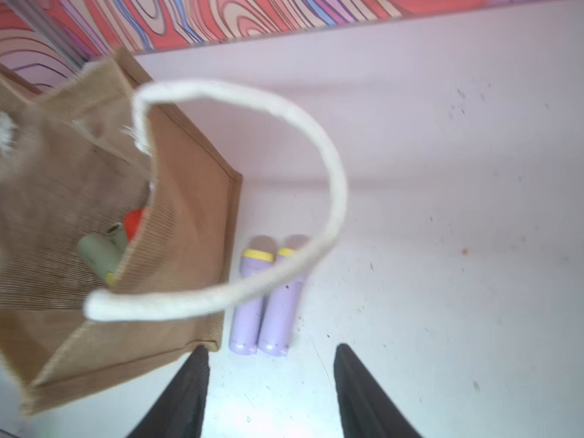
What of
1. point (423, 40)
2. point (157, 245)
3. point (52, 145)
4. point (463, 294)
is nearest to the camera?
point (157, 245)

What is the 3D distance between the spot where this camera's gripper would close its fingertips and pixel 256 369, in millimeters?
260

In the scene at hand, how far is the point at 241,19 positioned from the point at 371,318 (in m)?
0.574

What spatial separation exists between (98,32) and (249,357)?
2.474ft

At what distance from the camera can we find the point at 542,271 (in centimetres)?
31.1

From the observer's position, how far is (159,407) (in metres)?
0.063

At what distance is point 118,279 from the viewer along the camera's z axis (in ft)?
0.465

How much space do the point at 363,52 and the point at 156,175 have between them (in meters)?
0.452

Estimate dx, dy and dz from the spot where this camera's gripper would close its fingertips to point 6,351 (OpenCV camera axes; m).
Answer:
(-0.163, 0.023, 0.037)

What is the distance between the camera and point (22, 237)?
23.0 cm

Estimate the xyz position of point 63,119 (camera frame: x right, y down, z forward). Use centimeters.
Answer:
(-20.8, -8.4, 20.6)

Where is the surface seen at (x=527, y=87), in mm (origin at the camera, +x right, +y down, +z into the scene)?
(342, -180, 389)

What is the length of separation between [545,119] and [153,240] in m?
0.510

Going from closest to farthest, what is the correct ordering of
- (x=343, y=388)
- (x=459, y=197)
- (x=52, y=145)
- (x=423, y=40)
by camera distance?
(x=343, y=388)
(x=52, y=145)
(x=459, y=197)
(x=423, y=40)

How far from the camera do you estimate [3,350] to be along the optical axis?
5.21 inches

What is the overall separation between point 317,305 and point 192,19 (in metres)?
0.594

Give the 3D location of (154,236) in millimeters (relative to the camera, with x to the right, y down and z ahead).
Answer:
(-94, 11, 161)

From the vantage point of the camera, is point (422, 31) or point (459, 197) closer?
point (459, 197)

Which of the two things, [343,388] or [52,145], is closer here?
[343,388]

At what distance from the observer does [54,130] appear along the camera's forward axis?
0.252 meters

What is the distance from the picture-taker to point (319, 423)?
290 millimetres

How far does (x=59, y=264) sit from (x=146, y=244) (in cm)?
21.2

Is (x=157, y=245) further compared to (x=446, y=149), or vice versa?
(x=446, y=149)

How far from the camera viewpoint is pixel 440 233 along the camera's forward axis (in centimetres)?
33.9

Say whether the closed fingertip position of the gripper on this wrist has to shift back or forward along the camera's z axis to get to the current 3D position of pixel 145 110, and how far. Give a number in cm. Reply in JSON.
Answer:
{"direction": "forward", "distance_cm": 7.5}

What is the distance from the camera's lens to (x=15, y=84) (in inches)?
8.39

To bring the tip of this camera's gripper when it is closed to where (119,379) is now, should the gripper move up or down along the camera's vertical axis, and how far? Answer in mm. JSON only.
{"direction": "down", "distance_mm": 64}
